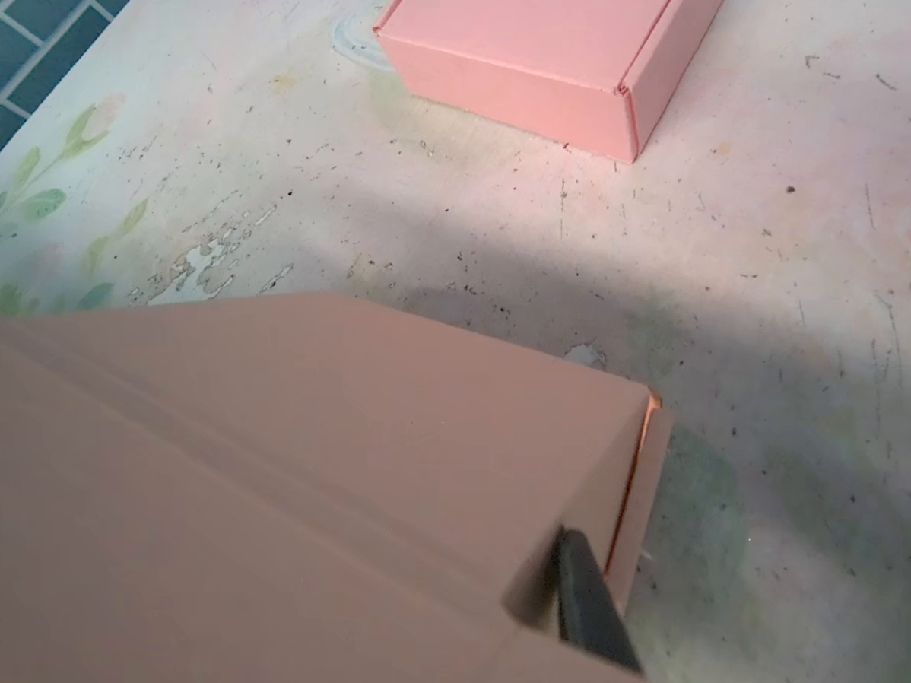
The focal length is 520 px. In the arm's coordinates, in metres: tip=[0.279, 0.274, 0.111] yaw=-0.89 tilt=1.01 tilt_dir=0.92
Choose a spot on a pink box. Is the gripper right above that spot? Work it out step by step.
Pink box: at (546, 18)
Going straight down, the gripper lands at: (621, 563)
Offset right in the image ~ -0.005 m
Offset up in the image ~ 0.205 m
Image right, in the arm's axes = (cos(yaw), sin(yaw)) = (cos(-0.89), sin(-0.89)) = (0.629, -0.777)
Image up, in the arm's axes = (-sin(yaw), cos(yaw)) = (0.777, 0.629)
Move = offset right * image right + offset up * image up = -0.005 * (0.629, -0.777) + 0.205 * (0.777, 0.629) = (0.156, 0.133) m
New position = tip + move = (0.279, 0.274) + (0.156, 0.133) = (0.435, 0.407) m
Distance to move = sqrt(0.156**2 + 0.133**2) = 0.205 m
Lined up (within 0.02 m)? 0.205 >= 0.02, so no
